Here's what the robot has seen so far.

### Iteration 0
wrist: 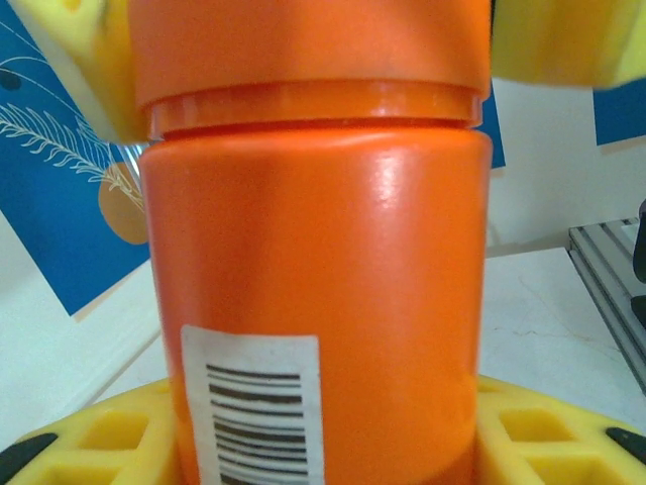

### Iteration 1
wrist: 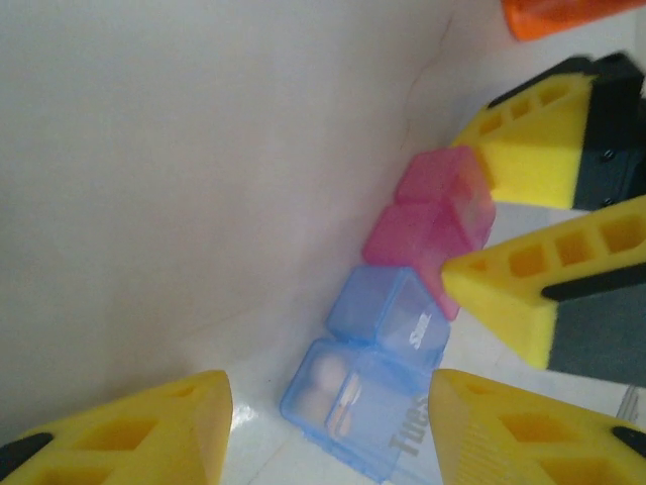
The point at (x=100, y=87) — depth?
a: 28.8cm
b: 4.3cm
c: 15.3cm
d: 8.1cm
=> d: 8.1cm
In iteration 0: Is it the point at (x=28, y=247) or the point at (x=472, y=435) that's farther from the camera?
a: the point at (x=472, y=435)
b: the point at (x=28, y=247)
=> b: the point at (x=28, y=247)
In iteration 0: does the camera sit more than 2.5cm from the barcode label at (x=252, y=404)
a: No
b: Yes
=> b: Yes
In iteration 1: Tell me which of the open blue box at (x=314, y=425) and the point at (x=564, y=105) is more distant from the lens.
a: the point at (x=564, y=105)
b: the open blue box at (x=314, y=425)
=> a: the point at (x=564, y=105)
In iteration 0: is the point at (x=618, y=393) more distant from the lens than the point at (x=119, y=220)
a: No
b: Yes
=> a: No
